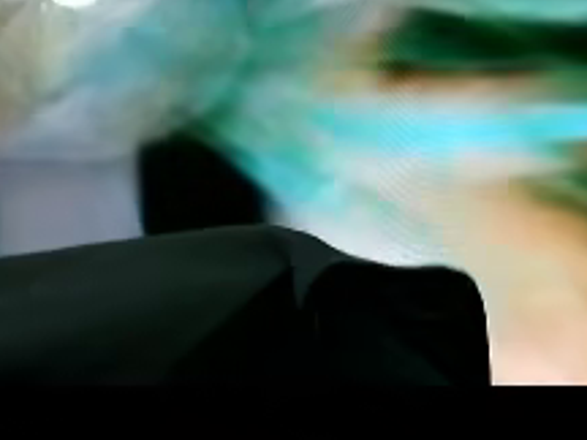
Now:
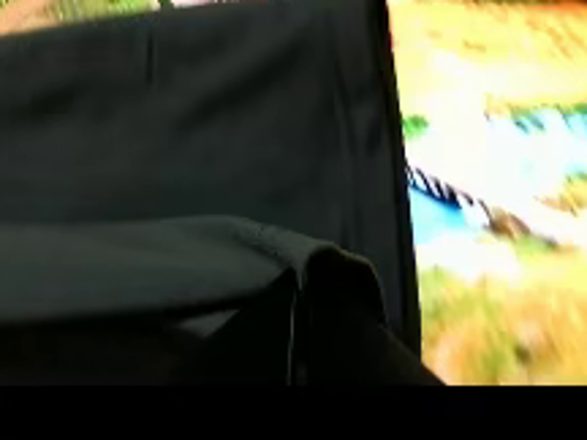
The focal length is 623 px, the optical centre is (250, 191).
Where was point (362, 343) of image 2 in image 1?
on the gripper
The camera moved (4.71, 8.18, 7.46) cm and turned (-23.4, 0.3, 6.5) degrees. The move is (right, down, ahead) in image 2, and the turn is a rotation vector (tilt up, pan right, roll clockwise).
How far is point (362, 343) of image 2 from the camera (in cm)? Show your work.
Match in image 1: it moves with the camera, so can't triangulate
Estimated depth ~ 11.9 cm
